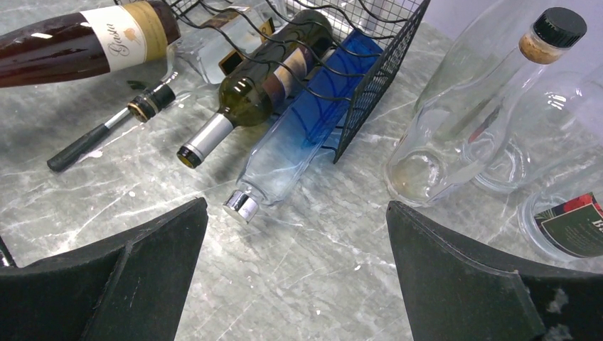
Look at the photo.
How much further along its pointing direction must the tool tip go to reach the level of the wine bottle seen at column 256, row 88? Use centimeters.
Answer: ~23.7 centimeters
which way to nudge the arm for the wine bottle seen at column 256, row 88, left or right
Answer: left
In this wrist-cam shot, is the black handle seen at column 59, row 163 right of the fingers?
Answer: nope
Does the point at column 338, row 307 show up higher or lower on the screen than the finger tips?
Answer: lower
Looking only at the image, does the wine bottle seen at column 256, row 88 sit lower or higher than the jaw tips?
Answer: higher
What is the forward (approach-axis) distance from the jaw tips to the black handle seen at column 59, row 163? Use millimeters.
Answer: ~169 millimeters
